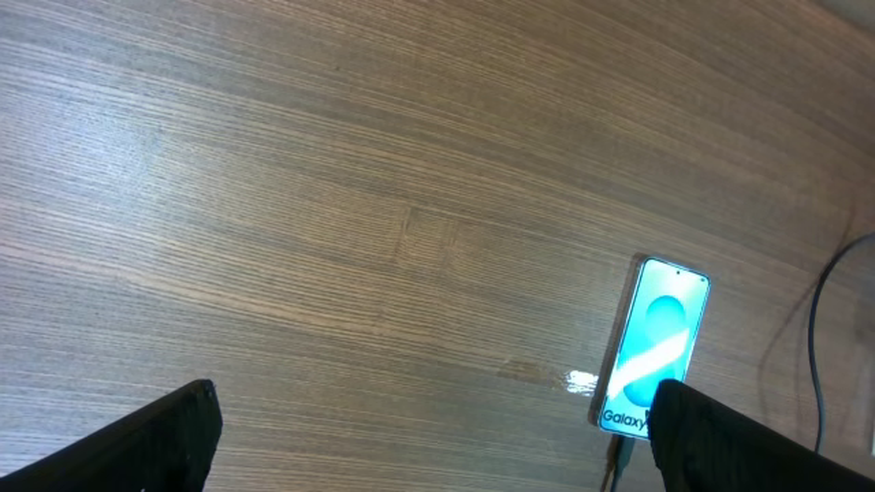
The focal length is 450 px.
<question>how far in front of the tool tip is the phone seen at [670, 294], along the approach
Report lengths in centimeters. Number only.</question>
<answer>24.2</answer>
<question>Which side would I find the phone seen at [670, 294] on relative to my fingers, left or right?</question>
<answer>right</answer>
